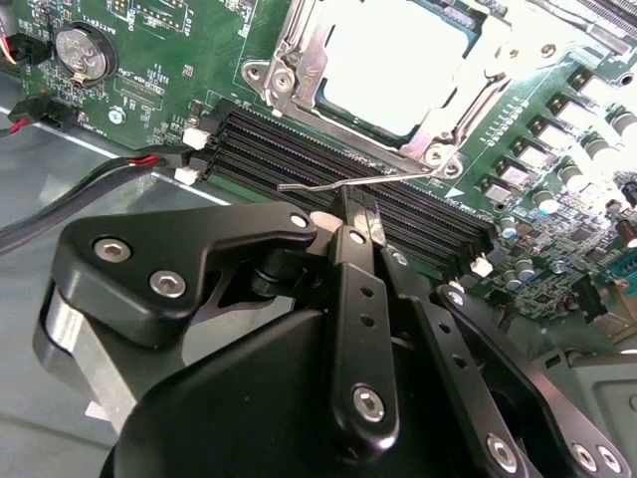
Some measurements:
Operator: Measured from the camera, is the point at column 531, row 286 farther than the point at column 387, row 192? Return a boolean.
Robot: True
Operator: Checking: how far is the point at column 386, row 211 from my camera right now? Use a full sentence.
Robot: In camera coordinates, the point at column 386, row 211 has a depth of 19.1 centimetres.
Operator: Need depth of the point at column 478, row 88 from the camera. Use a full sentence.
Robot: From the viewpoint of this photo, the point at column 478, row 88 is 14.4 centimetres away.
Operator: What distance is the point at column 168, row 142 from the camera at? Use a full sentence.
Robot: From the viewpoint of this photo, the point at column 168, row 142 is 18.6 centimetres away.
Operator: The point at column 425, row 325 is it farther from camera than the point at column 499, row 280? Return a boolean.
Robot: False
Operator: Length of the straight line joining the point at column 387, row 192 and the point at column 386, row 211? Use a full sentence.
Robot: A string stretched from the point at column 387, row 192 to the point at column 386, row 211 would measure 1.1 centimetres.
